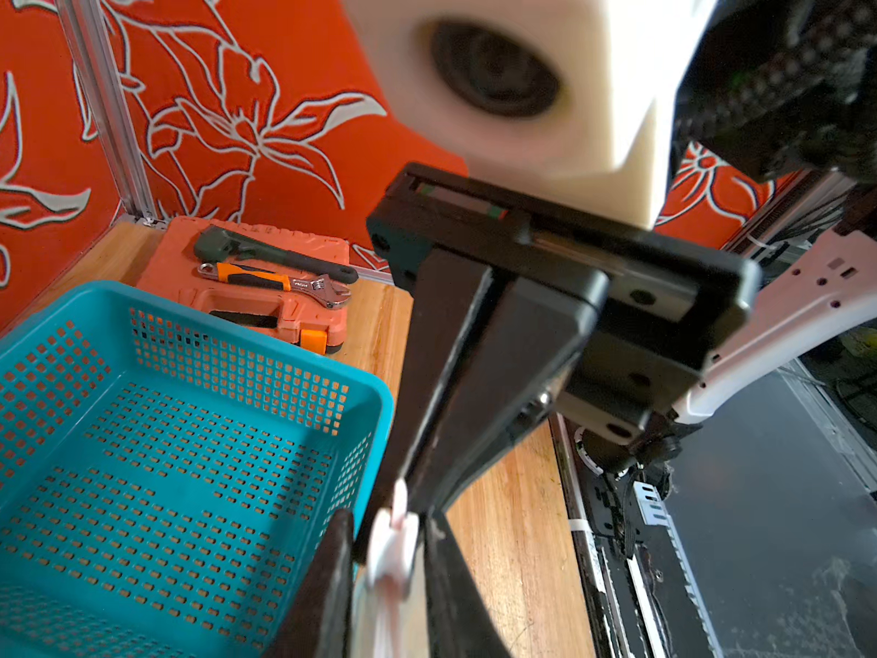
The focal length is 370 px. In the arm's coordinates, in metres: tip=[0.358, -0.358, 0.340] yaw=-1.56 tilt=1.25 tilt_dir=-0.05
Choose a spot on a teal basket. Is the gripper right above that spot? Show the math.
Teal basket: pixel (98, 501)
Where the gripper would land: (388, 526)
Error right in the image ≈ -0.230 m
Error up in the image ≈ 0.100 m
Image right, in the arm's axes = (cos(yaw), sin(yaw)) = (cos(-1.56), sin(-1.56)) = (0.011, -1.000)
Image up, in the arm's axes = (-sin(yaw), cos(yaw)) = (1.000, 0.011)
Move = error right × image right + error up × image up = -0.230 × (0.011, -1.000) + 0.100 × (1.000, 0.011) = (0.097, 0.231) m
Target = tip + move = (0.358, -0.358) + (0.097, 0.231) = (0.455, -0.127) m
Distance to move = √(0.097² + 0.231²) = 0.251 m
Lined up (within 0.02 m)? 0.251 ≥ 0.02, so no
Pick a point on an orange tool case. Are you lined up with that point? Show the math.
Orange tool case: pixel (289, 316)
Where the gripper would land: (388, 526)
Error right in the image ≈ -0.085 m
Error up in the image ≈ 0.309 m
Image right, in the arm's axes = (cos(yaw), sin(yaw)) = (cos(-1.56), sin(-1.56)) = (0.011, -1.000)
Image up, in the arm's axes = (-sin(yaw), cos(yaw)) = (1.000, 0.011)
Move = error right × image right + error up × image up = -0.085 × (0.011, -1.000) + 0.309 × (1.000, 0.011) = (0.308, 0.088) m
Target = tip + move = (0.358, -0.358) + (0.308, 0.088) = (0.666, -0.270) m
Distance to move = √(0.308² + 0.088²) = 0.320 m
Lined up (within 0.02 m)? 0.320 ≥ 0.02, so no
